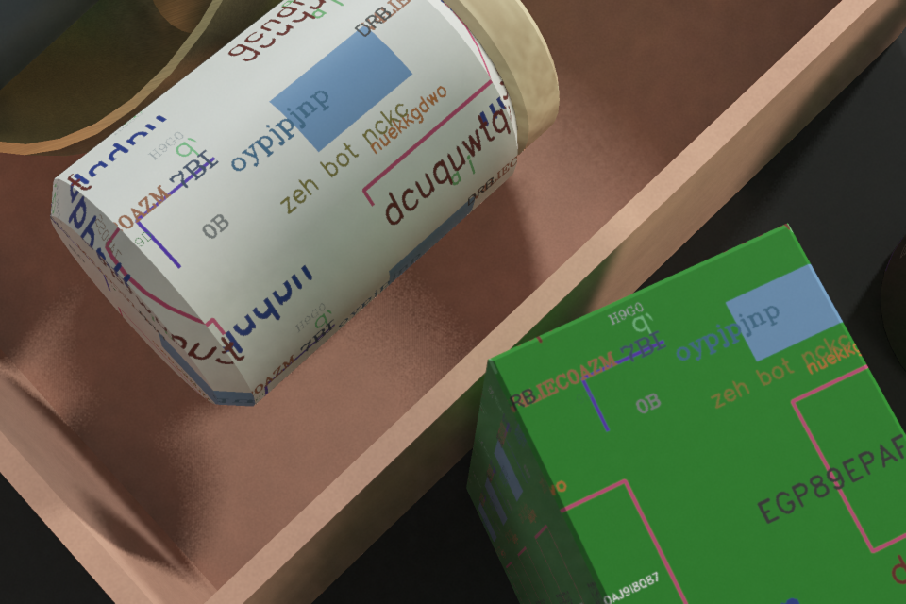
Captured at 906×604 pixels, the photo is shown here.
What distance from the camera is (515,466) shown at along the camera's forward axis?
24.2cm

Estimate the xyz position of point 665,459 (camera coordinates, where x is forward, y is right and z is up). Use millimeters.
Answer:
(209, 35, -26)

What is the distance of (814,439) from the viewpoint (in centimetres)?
21.0

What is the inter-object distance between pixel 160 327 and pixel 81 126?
0.433 feet

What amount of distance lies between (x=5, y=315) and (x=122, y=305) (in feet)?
0.408

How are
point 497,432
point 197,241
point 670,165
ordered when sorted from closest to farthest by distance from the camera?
point 497,432 < point 197,241 < point 670,165

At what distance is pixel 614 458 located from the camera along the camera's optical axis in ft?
0.684

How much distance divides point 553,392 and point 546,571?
0.073 m

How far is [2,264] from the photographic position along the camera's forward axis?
417 mm

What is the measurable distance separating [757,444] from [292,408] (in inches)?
8.71

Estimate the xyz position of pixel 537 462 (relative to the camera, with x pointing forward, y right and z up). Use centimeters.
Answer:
(20.9, 1.4, -2.6)

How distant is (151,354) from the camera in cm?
41.0

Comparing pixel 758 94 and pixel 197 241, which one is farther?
pixel 758 94

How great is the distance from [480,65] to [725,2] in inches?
7.13

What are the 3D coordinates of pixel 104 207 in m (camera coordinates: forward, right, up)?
(0.270, -0.074, 0.020)

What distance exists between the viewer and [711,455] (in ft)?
0.685

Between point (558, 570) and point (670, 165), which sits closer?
point (558, 570)

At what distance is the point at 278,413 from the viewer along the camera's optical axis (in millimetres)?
405

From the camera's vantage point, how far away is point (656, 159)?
42.8 centimetres

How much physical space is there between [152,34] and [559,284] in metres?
0.192

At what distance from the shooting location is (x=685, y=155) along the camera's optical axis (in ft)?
0.996

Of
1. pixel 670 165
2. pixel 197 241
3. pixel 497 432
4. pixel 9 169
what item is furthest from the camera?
pixel 9 169

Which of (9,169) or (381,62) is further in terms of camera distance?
(9,169)
